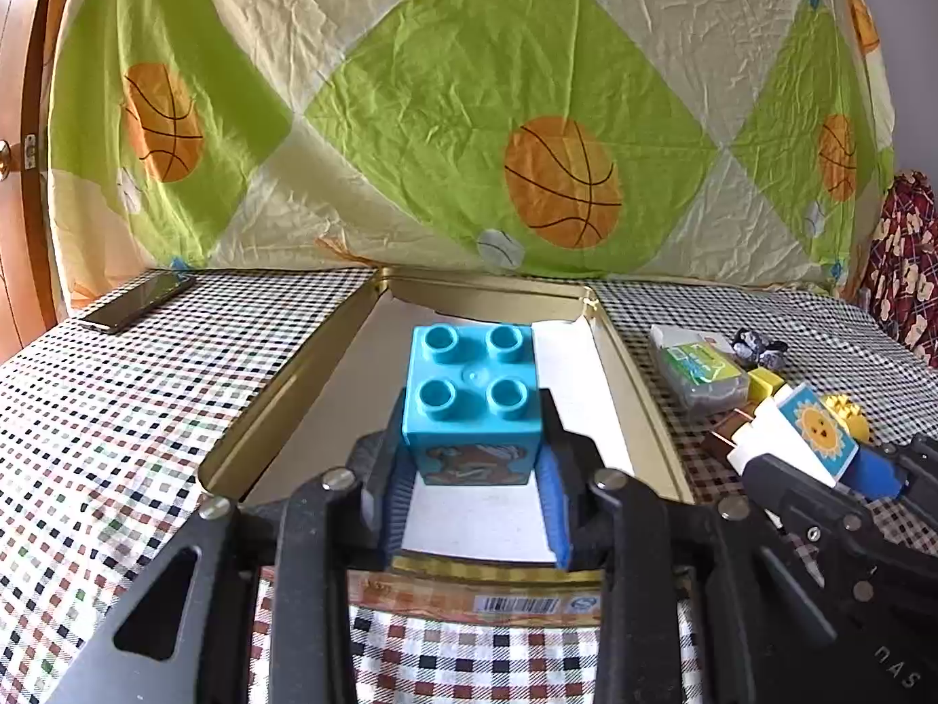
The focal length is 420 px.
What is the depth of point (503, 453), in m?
0.094
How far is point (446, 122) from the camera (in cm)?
43.5
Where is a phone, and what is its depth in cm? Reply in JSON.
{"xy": [137, 301], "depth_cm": 35.6}
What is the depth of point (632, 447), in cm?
21.4
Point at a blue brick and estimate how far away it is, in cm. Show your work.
Position in the image: (472, 409)
Edges: (404, 404), (540, 404)
Size in pixels = 540 − 404 = 136 px
Real size ≈ 3.1 cm
Depth = focal length × real size ÷ size in pixels = 420 × 3.1 ÷ 136 = 9.6 cm
